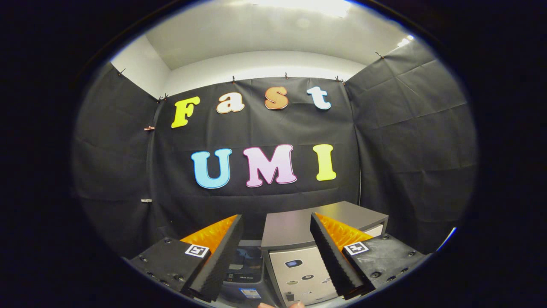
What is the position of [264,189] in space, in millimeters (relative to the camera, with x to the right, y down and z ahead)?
(-93, 236, 960)

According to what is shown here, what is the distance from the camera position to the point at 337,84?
1170mm

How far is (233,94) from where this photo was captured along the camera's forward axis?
3.570 feet

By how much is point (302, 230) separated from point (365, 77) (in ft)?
4.608

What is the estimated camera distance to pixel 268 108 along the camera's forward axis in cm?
108.8

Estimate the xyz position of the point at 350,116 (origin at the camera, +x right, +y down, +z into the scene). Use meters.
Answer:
(0.668, -0.449, 1.101)

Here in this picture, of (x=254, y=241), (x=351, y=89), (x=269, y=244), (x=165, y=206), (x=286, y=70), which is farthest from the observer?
(x=286, y=70)

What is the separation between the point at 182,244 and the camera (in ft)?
0.201

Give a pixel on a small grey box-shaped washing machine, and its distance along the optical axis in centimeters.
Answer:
(299, 261), 28.4 centimeters

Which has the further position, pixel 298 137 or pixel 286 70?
pixel 286 70

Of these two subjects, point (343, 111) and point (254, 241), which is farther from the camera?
point (343, 111)

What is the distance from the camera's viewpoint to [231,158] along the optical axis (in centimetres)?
98.4

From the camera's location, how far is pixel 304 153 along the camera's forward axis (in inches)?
40.82

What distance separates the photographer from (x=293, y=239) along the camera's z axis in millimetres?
320

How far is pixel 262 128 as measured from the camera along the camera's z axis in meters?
1.051

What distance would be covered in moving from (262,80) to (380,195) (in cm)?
154.6

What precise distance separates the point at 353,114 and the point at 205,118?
4.335ft

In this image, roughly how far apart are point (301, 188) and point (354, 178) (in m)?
0.480
